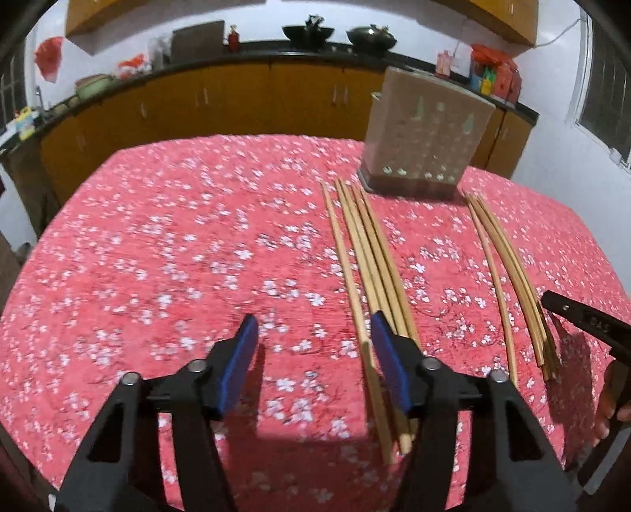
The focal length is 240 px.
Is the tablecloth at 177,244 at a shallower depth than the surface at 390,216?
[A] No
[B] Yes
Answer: [B]
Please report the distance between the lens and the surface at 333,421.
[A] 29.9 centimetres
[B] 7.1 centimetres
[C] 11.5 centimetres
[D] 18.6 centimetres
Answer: [C]
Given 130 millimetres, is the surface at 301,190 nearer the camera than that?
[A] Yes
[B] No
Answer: [B]
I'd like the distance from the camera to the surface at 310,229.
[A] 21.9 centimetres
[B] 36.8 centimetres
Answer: [A]
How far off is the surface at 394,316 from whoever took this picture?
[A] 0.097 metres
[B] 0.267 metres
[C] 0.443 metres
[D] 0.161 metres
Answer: [D]
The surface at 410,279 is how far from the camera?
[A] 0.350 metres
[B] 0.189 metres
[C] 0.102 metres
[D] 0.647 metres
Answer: [B]
